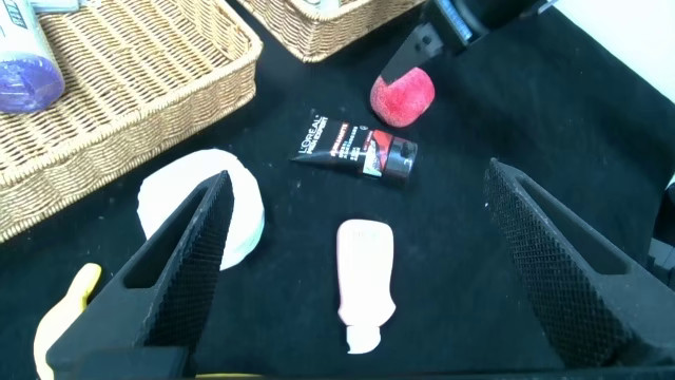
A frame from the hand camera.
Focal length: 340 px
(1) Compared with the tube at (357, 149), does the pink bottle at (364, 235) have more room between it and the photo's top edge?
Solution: yes
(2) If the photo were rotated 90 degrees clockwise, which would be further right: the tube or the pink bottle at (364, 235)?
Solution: the tube
